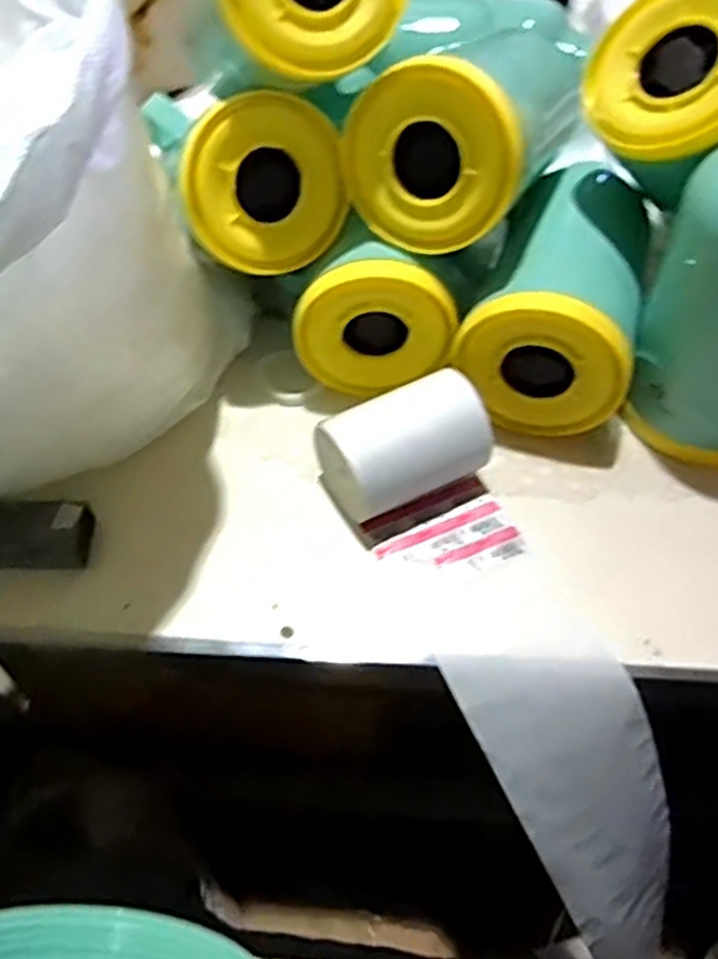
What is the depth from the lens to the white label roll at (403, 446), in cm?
60.0
